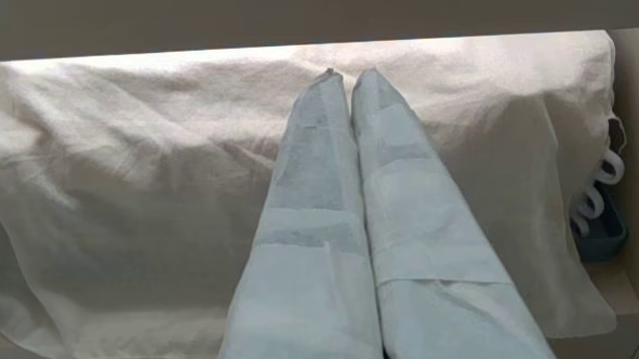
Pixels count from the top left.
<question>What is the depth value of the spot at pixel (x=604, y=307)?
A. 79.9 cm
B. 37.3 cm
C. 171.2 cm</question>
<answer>A</answer>
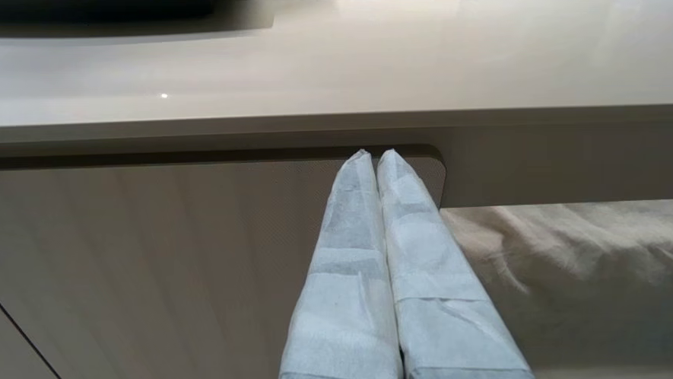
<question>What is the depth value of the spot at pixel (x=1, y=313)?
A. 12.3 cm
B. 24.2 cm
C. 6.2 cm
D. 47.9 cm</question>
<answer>D</answer>
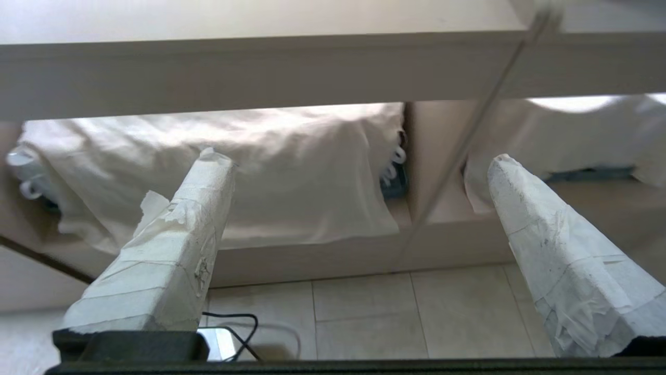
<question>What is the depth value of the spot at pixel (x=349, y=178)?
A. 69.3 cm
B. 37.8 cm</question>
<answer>A</answer>
